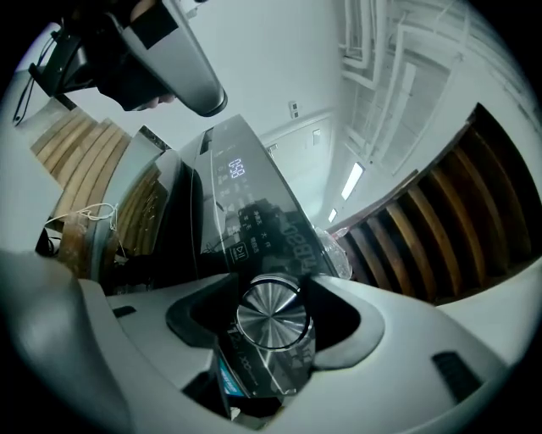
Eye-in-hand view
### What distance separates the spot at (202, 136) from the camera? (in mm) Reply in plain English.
Maybe 308mm.

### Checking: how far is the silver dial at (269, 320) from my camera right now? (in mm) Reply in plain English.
It's roughly 78mm from the lens.

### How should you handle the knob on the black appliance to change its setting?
Grip its rim and turn gently

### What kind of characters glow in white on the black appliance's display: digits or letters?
Digits

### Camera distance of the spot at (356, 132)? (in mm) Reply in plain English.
About 1510mm from the camera.

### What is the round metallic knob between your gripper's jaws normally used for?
Adjusting an appliance's settings

